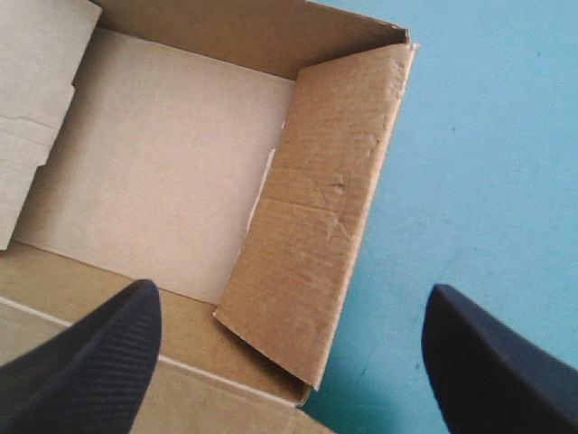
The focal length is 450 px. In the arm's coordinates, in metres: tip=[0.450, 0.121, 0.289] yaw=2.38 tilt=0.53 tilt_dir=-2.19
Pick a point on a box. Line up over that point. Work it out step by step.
Box: at (211, 169)
Where the gripper would land: (305, 295)
Gap right in the picture ≈ -0.076 m
Gap up in the picture ≈ 0.085 m
Picture right, in the arm's axes = (cos(yaw), sin(yaw)) = (cos(2.38), sin(2.38)) = (-0.724, 0.690)
Picture up, in the arm's axes = (-sin(yaw), cos(yaw)) = (-0.690, -0.724)
Move = gap right × picture right + gap up × picture up = -0.076 × (-0.724, 0.690) + 0.085 × (-0.690, -0.724) = (-0.004, -0.114) m
New position = tip + move = (0.450, 0.121) + (-0.004, -0.114) = (0.446, 0.007) m
Length of the move = √((-0.004)² + (-0.114)²) = 0.114 m
Already lined up (within 0.02 m)? 0.114 ≥ 0.02, so no
